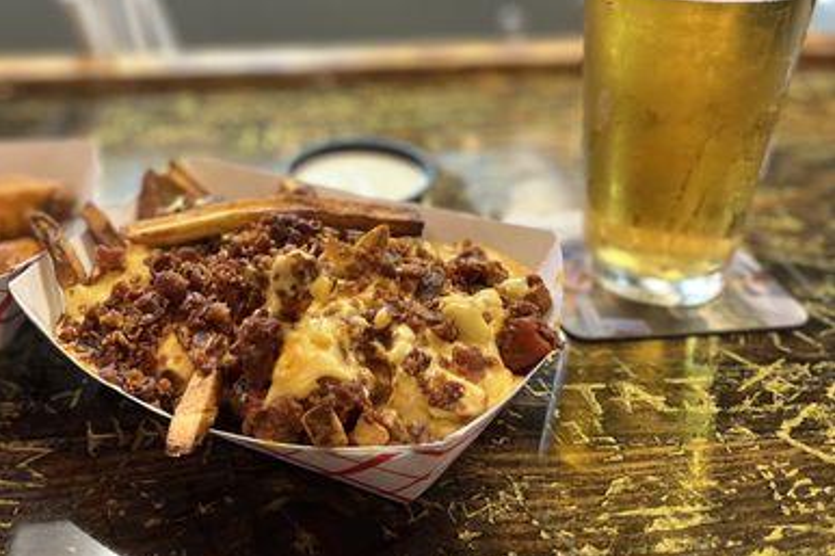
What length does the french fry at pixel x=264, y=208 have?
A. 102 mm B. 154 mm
A. 102 mm

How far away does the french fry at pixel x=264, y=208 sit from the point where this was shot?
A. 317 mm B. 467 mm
B. 467 mm

